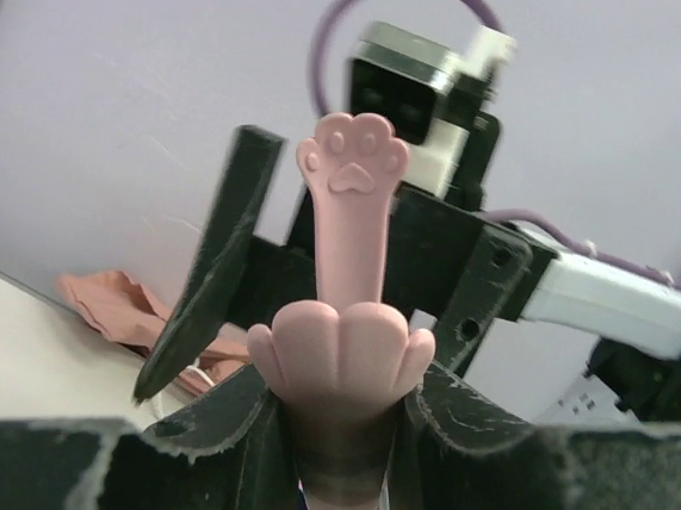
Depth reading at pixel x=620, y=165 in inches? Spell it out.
twenty-eight inches

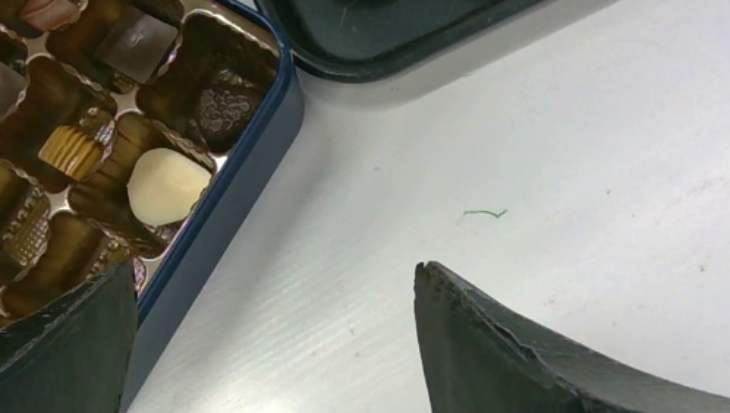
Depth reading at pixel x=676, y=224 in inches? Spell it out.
ten inches

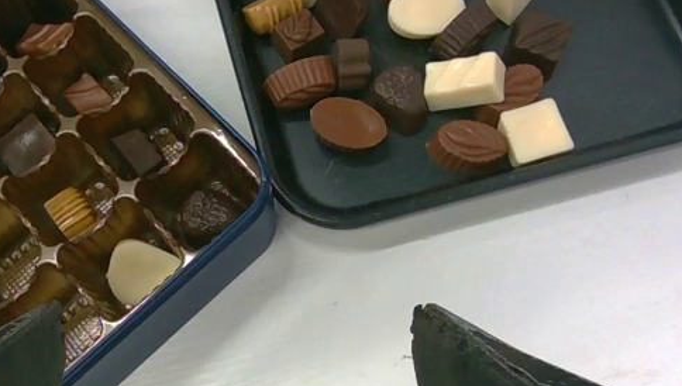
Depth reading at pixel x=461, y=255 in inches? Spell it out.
twelve inches

